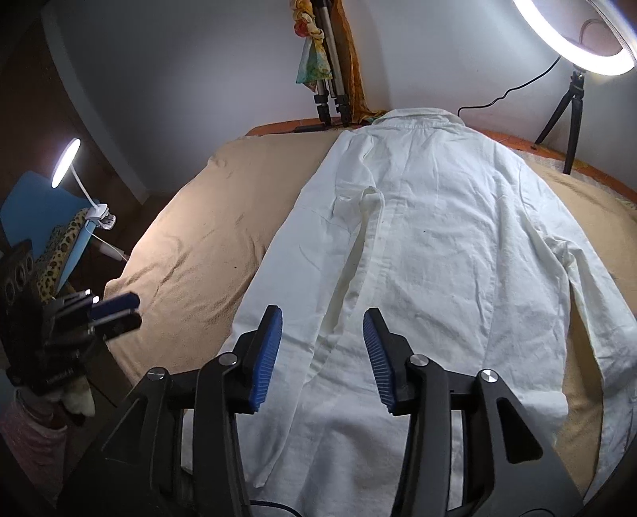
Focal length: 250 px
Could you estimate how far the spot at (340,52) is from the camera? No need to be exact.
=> 35cm
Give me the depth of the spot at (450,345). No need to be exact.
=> 17cm
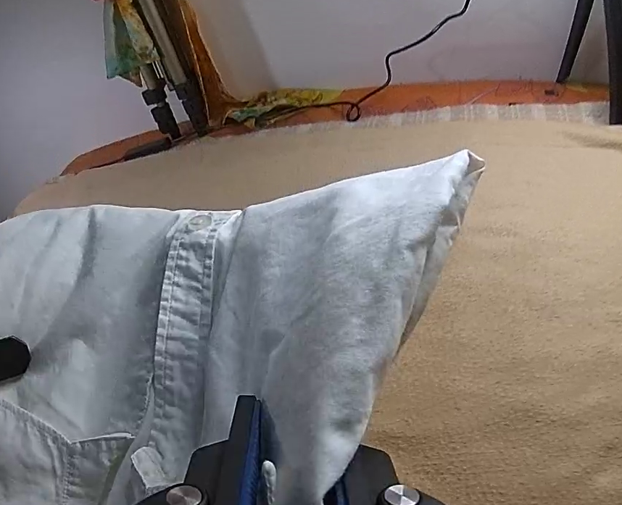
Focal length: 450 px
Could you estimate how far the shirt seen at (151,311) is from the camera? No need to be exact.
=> 18cm
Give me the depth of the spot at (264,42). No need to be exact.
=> 49cm
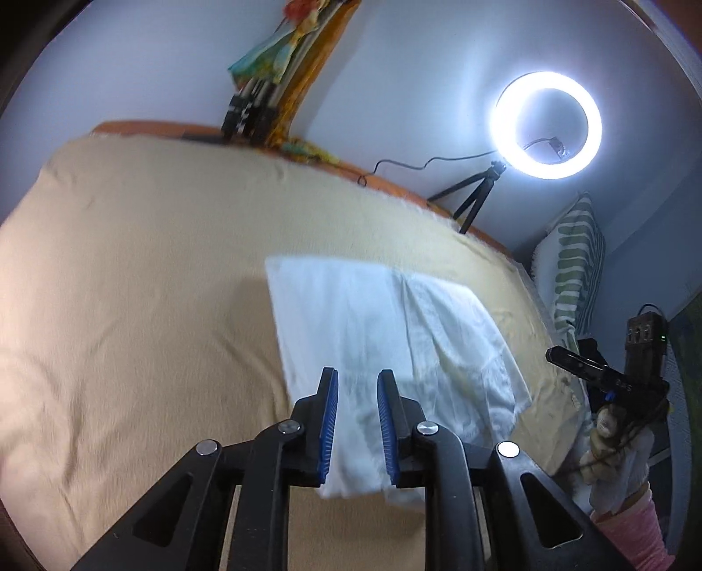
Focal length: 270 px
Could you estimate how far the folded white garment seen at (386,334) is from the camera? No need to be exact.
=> 23cm
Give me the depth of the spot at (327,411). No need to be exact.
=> 9cm
